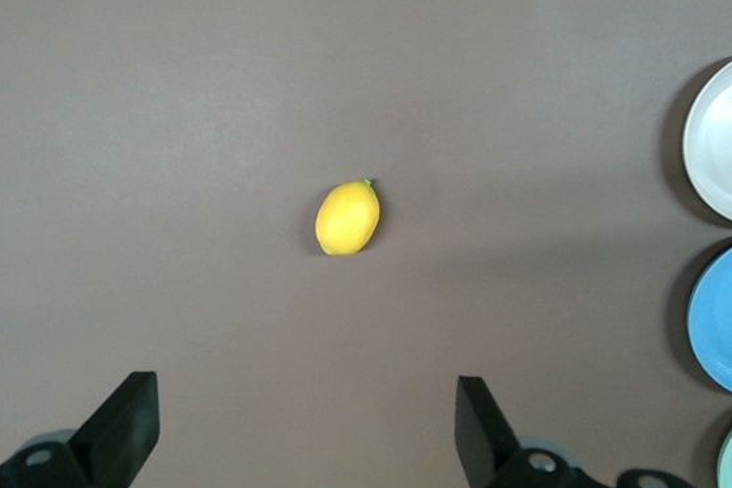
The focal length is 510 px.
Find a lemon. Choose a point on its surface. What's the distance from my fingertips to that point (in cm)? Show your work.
Where the fingertips would meet: pixel (308, 401), depth ~ 16.4 cm
Lemon: pixel (347, 219), depth ~ 54.3 cm
Forward = object depth - fingertip depth = 54.3 - 16.4 = 37.9 cm
Right of the fingertips ~ 1.8 cm
Down from the fingertips ~ -5.2 cm
Total distance = sqrt(forward**2 + right**2 + down**2) = sqrt(37.9**2 + 1.8**2 + (-5.2)**2) = 38.3 cm
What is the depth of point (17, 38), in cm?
58.2
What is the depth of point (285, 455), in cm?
61.7
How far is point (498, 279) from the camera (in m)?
0.592
